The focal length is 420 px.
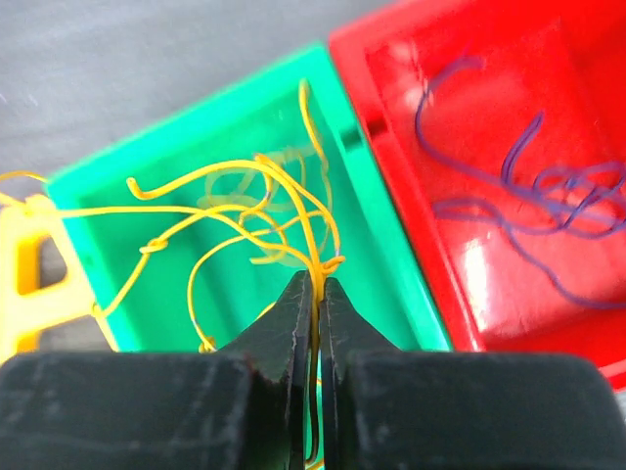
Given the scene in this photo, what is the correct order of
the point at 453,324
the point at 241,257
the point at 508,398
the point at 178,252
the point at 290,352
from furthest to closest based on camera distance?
the point at 241,257 > the point at 178,252 > the point at 453,324 > the point at 290,352 > the point at 508,398

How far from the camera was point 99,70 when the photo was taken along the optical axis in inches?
9.61

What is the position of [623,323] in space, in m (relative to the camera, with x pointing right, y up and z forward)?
(0.145, -0.041, 0.192)

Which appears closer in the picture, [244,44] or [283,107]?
[283,107]

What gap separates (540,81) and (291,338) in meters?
0.191

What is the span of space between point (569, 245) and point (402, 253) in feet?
0.384

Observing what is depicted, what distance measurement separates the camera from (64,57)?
24.7 cm

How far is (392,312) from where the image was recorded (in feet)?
0.734

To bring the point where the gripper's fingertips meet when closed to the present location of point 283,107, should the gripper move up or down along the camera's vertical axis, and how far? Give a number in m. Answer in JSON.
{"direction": "up", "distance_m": 0.065}

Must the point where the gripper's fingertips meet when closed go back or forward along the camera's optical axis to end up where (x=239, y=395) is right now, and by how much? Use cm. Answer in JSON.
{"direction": "back", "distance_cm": 11.4}

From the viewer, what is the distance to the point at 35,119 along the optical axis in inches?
9.95

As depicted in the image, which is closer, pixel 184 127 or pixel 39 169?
pixel 184 127

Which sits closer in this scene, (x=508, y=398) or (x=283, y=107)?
(x=508, y=398)

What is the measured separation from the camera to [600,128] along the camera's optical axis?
20.2 centimetres

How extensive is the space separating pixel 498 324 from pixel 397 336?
52mm

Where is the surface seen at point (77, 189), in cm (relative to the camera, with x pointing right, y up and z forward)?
(-9.0, 1.7, 16.3)

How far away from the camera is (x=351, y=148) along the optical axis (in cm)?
14.7

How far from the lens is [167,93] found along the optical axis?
238 mm

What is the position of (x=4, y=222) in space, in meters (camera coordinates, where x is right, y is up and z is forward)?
(-0.173, 0.007, 0.240)

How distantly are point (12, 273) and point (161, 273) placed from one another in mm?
108

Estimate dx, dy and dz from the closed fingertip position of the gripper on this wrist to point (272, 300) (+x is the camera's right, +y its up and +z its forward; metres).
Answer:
(-0.023, -0.018, 0.084)

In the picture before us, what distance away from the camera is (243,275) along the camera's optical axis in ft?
0.765

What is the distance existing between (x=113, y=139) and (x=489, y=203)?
21.1cm

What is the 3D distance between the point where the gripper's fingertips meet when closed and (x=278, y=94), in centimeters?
6.8

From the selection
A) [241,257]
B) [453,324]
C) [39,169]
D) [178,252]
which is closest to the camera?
[453,324]

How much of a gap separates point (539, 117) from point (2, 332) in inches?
12.13

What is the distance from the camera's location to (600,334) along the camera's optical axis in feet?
0.627
